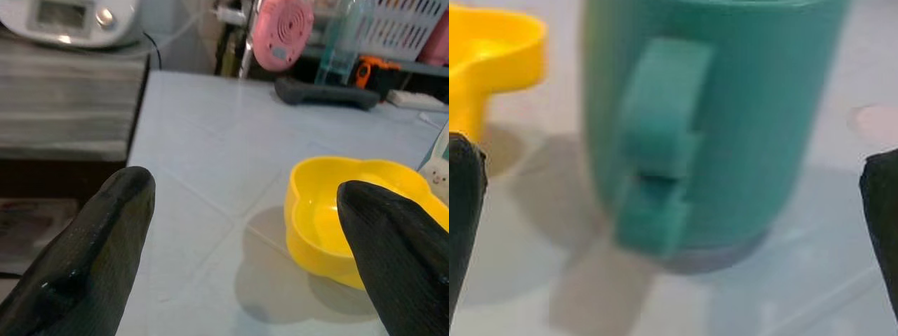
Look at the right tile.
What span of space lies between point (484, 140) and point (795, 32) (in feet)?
0.512

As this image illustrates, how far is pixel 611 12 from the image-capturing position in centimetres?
14.7

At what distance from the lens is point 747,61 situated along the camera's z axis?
0.462ft

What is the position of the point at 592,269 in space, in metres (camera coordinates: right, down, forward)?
(-0.027, 0.033, 0.190)

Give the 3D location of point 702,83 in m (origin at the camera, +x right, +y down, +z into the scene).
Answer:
(0.006, -0.020, 0.136)

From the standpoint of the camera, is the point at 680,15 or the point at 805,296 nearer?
the point at 680,15

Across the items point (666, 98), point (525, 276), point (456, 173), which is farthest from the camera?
point (525, 276)

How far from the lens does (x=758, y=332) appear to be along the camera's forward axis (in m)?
0.176

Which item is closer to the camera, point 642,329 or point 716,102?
point 716,102

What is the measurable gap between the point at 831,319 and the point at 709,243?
4.4 cm

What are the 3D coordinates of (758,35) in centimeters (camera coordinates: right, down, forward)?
(2.0, -3.1, 13.7)

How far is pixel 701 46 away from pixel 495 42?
115 mm

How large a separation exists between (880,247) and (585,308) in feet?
0.343

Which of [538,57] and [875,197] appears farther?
[538,57]

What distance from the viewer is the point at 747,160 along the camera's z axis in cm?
16.1

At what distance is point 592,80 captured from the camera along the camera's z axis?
0.163 metres

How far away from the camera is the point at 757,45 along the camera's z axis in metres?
0.138

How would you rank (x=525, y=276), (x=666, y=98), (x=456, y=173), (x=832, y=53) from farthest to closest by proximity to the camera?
(x=525, y=276) > (x=832, y=53) > (x=666, y=98) > (x=456, y=173)

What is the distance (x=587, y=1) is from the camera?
0.156 m

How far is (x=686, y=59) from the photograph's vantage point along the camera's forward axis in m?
0.135

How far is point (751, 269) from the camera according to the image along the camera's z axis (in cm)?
19.6

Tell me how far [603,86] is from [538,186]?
80 mm
